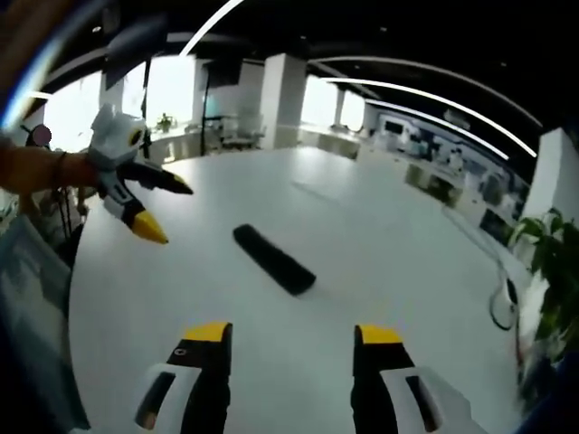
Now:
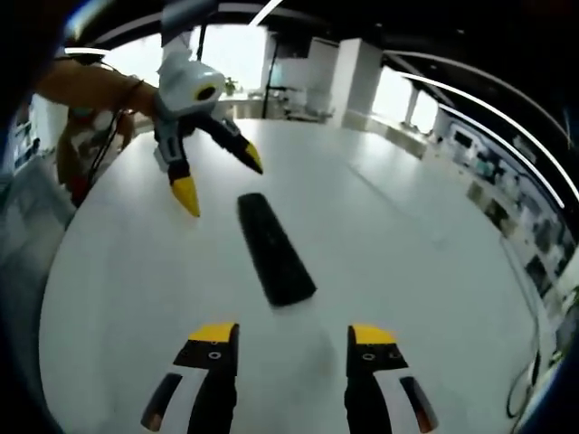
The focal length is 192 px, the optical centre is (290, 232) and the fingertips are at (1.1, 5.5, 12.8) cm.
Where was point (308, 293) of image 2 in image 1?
[311, 281]
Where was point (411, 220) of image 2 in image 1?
[359, 214]
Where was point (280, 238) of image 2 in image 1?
[275, 248]
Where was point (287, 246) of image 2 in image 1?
[283, 254]
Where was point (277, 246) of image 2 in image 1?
[276, 253]
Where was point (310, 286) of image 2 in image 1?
[310, 276]
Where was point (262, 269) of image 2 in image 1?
[273, 274]
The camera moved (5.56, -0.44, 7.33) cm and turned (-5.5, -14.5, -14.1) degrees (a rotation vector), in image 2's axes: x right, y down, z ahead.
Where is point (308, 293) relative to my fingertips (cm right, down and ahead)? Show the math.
In image 1: (311, 281)
Lens distortion: small
With the camera's turn undone = (311, 281) rotated by (5.5, 14.5, 14.1) degrees = (350, 274)
Shift in x = 350 - 308 = 42 px
Pixels from centre = 350 - 290 = 60 px
Depth = (focal length × move right - pixels from centre × move ahead) / shift = (192 × 5.56 - 60 × 7.33) / 42 = (1067.52 - 439.8) / 42 = 627.72 / 42 = 14.9 cm
Right of the camera ≈ 1.5 cm
Down from the camera ≈ 4.9 cm
Offset = (right, down, depth) - fingertips = (1.5, 4.9, 14.9) - (1.1, 5.5, 12.8) = (0.4, -0.6, 2.1) cm
Is that point where the fingertips would close? no
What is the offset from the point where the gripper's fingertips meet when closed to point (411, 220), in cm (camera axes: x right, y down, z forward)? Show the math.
In image 1: (359, 214)
Lens distortion: too large to triangulate
Depth ≈ 28.9 cm
Right of the camera ≈ 21.2 cm
Down from the camera ≈ -2.3 cm
Offset = (right, down, depth) - fingertips = (21.2, -2.3, 28.9) - (1.1, 5.5, 12.8) = (20.1, -7.8, 16.1) cm
Is that point where the fingertips would close? no
